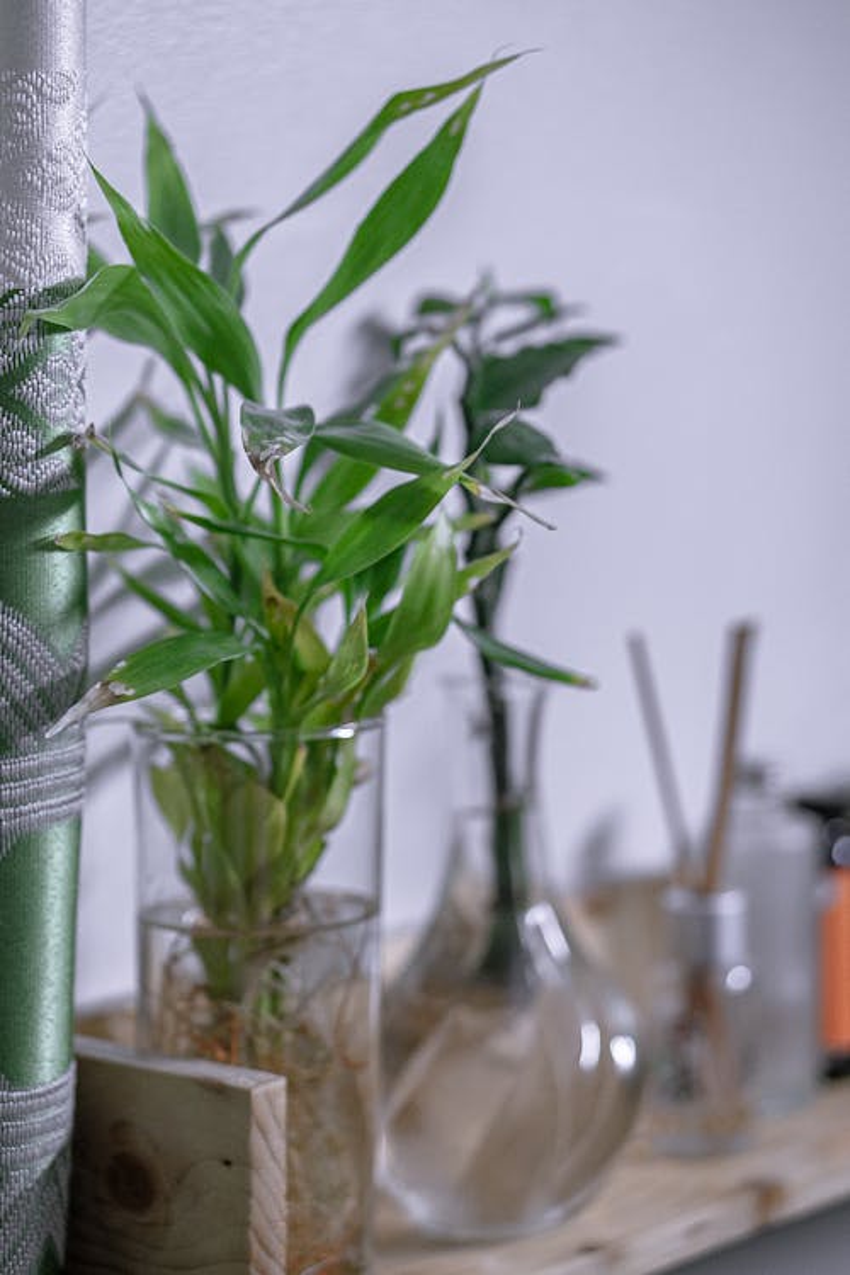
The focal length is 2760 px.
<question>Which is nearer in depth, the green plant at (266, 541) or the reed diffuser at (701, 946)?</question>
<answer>The green plant.</answer>
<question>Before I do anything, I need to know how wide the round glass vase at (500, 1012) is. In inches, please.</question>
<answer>Around 3.7 in.</answer>
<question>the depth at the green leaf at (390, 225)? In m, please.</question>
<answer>Around 0.900 m.</answer>
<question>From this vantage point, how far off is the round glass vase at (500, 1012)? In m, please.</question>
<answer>Around 1.030 m.</answer>
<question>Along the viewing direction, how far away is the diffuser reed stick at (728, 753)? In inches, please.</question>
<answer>Around 45.4 in.</answer>
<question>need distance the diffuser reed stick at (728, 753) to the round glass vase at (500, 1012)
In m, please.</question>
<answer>Around 0.182 m.</answer>
